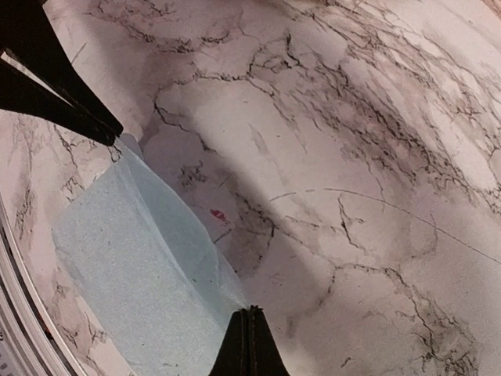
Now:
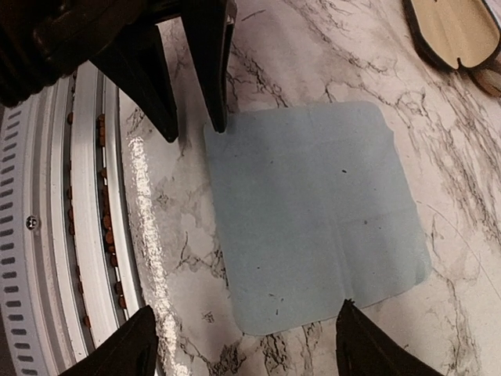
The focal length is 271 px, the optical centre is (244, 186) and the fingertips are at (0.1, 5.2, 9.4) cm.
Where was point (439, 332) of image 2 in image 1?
[393, 331]
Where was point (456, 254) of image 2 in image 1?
[392, 232]
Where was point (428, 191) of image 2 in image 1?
[322, 169]
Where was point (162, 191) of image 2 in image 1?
[56, 282]
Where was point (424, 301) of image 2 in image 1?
[356, 307]
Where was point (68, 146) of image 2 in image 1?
out of view
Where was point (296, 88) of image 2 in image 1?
[124, 122]
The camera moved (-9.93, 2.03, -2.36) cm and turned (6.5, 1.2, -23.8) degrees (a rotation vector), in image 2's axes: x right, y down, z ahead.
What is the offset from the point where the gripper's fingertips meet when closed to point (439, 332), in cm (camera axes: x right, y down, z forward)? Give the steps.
Match in image 1: (393, 331)
Lens distortion: too large to triangulate
Estimated depth ≈ 13.8 cm
Right of the camera ≈ 13.9 cm
Down from the camera ≈ 10.4 cm
Offset = (right, down, depth) − fingertips = (13.9, 10.4, 13.8) − (0.1, 5.2, 9.4) = (13.8, 5.2, 4.4) cm
Would the fingertips close on that exact spot? no
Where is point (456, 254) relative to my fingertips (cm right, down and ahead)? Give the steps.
Match in image 1: (392, 232)
Lens distortion: too large to triangulate
Estimated depth ≈ 15.4 cm
Right of the camera ≈ 15.9 cm
Down from the camera ≈ 5.1 cm
Offset = (right, down, depth) − fingertips = (15.9, 5.1, 15.4) − (0.1, 5.2, 9.4) = (15.8, -0.1, 6.0) cm
Would the fingertips close on that exact spot? no
